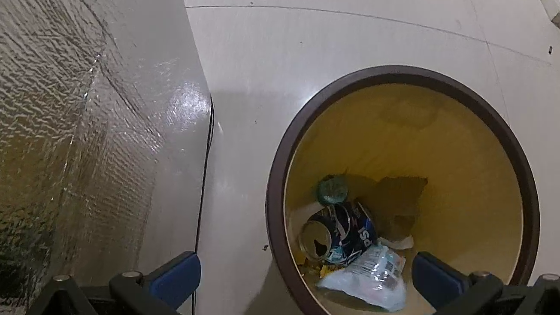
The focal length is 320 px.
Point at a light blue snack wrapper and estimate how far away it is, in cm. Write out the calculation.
Position in the image: (367, 279)
Edge pixels: (359, 299), (378, 243)
Size in the image = √((378 - 359)² + (299 - 243)²) = 59 px
Physical size ≈ 7.3 cm
Depth = focal length × physical size / size in the image = 320 × 7.3 / 59 = 39.6 cm
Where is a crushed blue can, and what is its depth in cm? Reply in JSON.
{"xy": [341, 230], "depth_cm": 43.8}
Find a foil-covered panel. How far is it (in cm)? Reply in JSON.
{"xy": [49, 90], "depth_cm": 8.7}
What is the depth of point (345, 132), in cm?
32.9
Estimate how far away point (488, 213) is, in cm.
30.3
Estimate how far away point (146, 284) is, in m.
0.095
